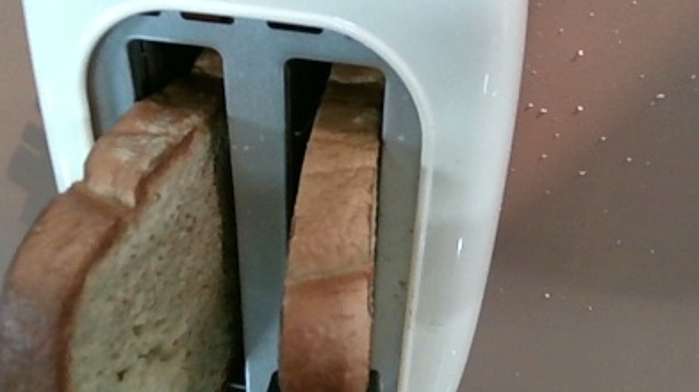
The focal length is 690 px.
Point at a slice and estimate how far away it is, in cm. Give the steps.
Location: (328, 305)
Edges: (289, 258), (373, 263)
Apparent size = √((373 - 289)² + (263 - 258)²) = 84 px
Real size ≈ 1.8 cm
Depth = focal length × real size / apparent size = 690 × 1.8 / 84 = 14.8 cm
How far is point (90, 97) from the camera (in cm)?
18.3
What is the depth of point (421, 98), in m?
0.16
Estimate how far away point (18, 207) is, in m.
0.43
